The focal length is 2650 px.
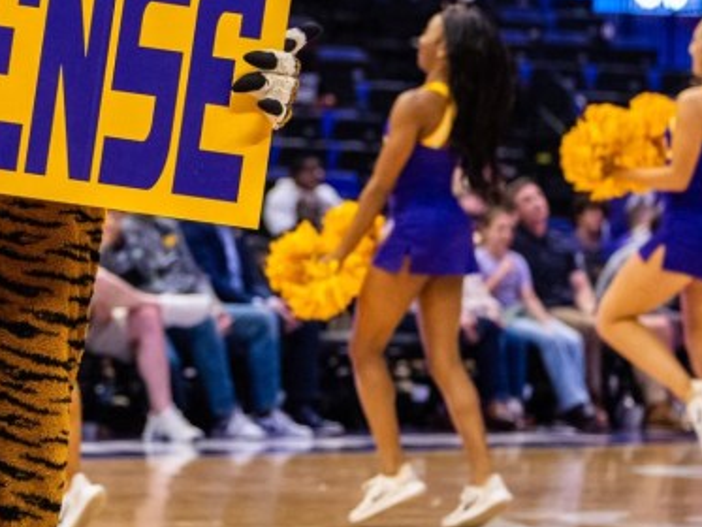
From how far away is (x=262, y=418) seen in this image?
1263 cm

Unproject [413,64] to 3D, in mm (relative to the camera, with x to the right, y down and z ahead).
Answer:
(402, -1286, 17253)

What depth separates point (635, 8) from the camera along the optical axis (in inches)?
792

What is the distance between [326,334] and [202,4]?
341 inches

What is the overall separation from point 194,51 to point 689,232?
4939 millimetres

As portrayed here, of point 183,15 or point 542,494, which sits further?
point 542,494

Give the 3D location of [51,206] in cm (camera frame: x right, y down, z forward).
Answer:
(-51, -10, 449)

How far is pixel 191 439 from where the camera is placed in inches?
465

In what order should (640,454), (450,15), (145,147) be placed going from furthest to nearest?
1. (640,454)
2. (450,15)
3. (145,147)

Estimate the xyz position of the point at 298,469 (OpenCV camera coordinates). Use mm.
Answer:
(-211, 819, 10612)

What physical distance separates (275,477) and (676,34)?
10.9 m

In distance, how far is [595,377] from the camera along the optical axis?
1416 centimetres

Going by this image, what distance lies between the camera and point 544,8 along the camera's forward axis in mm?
19471

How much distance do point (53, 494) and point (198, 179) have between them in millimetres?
587

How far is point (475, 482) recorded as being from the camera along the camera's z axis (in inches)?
337

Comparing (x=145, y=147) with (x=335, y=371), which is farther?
(x=335, y=371)

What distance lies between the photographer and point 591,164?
9378 millimetres

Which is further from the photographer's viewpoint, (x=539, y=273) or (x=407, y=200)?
(x=539, y=273)

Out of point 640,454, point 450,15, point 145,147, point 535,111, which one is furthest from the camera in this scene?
point 535,111

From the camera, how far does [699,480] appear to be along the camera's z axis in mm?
10882

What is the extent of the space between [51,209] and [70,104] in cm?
19

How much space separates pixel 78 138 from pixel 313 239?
4699 millimetres

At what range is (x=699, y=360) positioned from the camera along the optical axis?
9431mm
